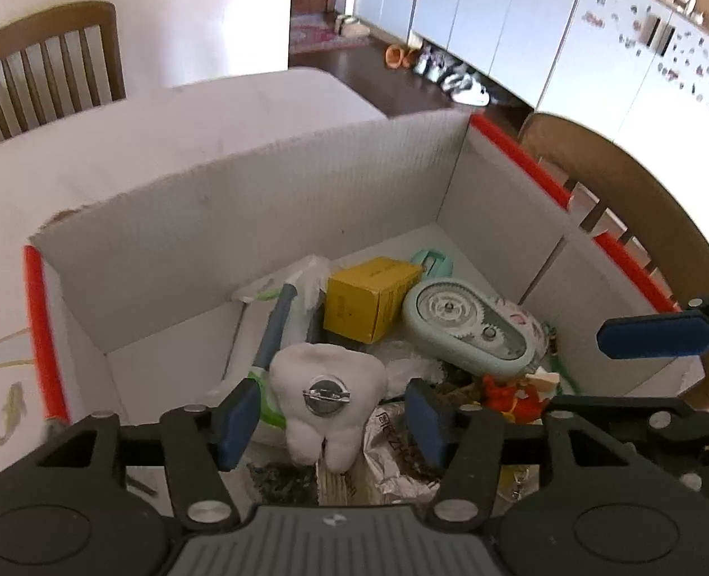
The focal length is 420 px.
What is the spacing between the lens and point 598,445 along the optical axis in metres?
0.077

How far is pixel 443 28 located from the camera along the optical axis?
2.018m

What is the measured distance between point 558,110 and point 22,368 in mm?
2068

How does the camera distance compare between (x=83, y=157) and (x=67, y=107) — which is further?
(x=67, y=107)

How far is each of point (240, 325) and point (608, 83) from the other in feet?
5.994

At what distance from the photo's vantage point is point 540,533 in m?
0.049

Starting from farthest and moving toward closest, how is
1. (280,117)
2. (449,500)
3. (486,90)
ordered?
1. (486,90)
2. (280,117)
3. (449,500)

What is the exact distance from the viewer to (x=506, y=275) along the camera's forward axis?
0.290 metres

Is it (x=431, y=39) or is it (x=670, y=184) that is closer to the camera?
(x=670, y=184)

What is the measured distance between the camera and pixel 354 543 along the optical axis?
5.1 centimetres

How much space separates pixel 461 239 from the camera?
0.321 metres

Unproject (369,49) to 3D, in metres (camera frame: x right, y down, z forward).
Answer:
(0.115, -1.546, 2.411)

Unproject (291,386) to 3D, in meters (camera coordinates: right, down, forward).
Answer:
(-0.027, 0.042, 0.176)

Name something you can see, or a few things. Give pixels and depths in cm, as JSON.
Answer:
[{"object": "white cardboard box", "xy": [254, 217], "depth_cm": 23.1}, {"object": "white tooth-shaped plush", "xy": [330, 402], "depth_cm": 17.1}]

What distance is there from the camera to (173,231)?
7.99 inches

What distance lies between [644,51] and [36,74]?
202.7cm

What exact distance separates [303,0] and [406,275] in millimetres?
3044

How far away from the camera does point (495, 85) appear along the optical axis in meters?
1.980
